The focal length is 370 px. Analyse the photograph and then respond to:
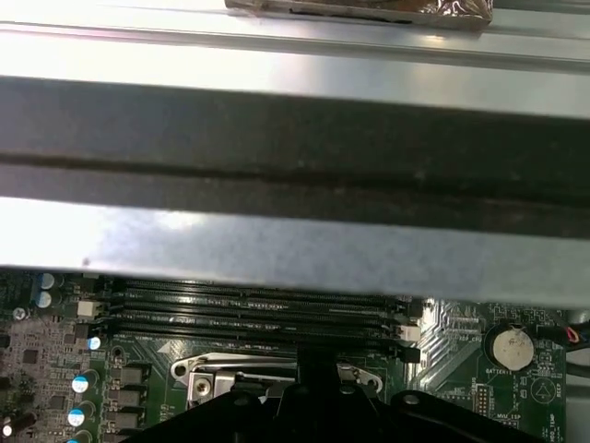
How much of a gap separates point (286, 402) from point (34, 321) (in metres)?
0.146

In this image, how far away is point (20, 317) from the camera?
0.178m

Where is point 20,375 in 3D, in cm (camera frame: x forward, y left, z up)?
(17.7, 13.3, -7.3)

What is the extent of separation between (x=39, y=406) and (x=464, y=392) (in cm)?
20.7

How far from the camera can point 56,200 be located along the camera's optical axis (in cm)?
3.6

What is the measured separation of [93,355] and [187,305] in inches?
2.06

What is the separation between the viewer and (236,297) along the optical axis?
180mm

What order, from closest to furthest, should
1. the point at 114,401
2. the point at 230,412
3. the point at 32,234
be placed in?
the point at 32,234
the point at 230,412
the point at 114,401

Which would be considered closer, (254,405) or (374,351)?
(254,405)

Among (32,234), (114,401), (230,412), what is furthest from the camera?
(114,401)

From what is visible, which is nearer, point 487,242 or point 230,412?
point 487,242

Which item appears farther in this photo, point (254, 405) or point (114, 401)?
point (114, 401)

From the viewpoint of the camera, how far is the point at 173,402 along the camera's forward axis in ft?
0.578

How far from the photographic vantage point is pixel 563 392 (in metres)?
0.178

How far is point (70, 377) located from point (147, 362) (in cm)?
3.8

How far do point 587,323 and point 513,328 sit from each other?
0.172ft

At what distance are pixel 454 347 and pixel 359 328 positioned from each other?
4.9cm

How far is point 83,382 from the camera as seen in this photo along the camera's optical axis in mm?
168

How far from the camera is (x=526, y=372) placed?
0.587 feet

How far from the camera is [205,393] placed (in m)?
0.172

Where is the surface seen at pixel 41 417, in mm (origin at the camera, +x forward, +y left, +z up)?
(175, 121, -93)

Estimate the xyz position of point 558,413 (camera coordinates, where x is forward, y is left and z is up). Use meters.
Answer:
(0.177, -0.130, -0.092)

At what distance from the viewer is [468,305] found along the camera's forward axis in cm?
18.2
